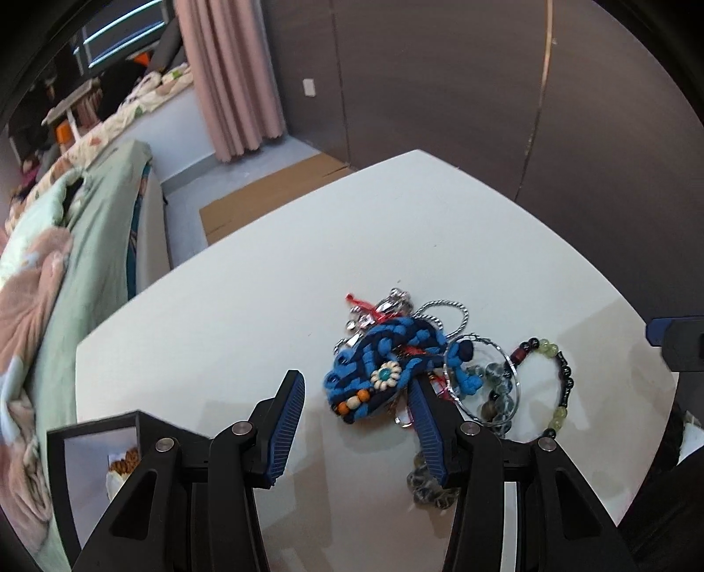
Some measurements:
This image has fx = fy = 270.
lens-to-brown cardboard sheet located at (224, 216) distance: 0.995m
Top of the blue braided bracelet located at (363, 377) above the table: 0.028m
